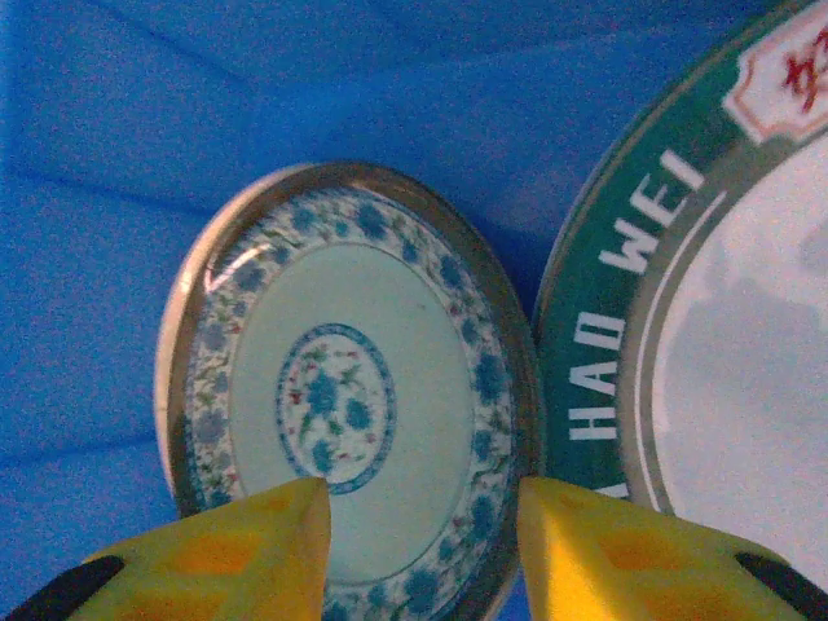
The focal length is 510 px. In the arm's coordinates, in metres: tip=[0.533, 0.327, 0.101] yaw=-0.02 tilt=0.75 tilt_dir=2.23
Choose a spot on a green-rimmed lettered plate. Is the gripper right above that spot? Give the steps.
Green-rimmed lettered plate: at (699, 324)
Spot straight below the gripper: (501, 467)
Offset right in the image ≈ 0.045 m
Offset up in the image ≈ 0.035 m
Image right, in the arm's axes = (cos(yaw), sin(yaw)) = (cos(-0.02), sin(-0.02)) = (1.000, -0.020)
Image up, in the arm's axes = (-sin(yaw), cos(yaw)) = (0.020, 1.000)
Move = offset right × image right + offset up × image up = 0.045 × (1.000, -0.020) + 0.035 × (0.020, 1.000) = (0.046, 0.034) m
New position = tip + move = (0.533, 0.327) + (0.046, 0.034) = (0.579, 0.361) m
Distance to move = √(0.046² + 0.034²) = 0.057 m
Lined up (within 0.02 m)? 0.057 ≥ 0.02, so no
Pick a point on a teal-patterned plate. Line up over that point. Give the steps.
Teal-patterned plate: at (349, 401)
Spot straight below the gripper: (501, 467)
Offset right in the image ≈ -0.050 m
Offset up in the image ≈ 0.014 m
Image right, in the arm's axes = (cos(yaw), sin(yaw)) = (cos(-0.02), sin(-0.02)) = (1.000, -0.020)
Image up, in the arm's axes = (-sin(yaw), cos(yaw)) = (0.020, 1.000)
Move = offset right × image right + offset up × image up = -0.050 × (1.000, -0.020) + 0.014 × (0.020, 1.000) = (-0.050, 0.015) m
New position = tip + move = (0.533, 0.327) + (-0.050, 0.015) = (0.483, 0.342) m
Distance to move = √((-0.050)² + 0.015²) = 0.052 m
Lined up already (within 0.02 m)? 0.052 ≥ 0.02, so no
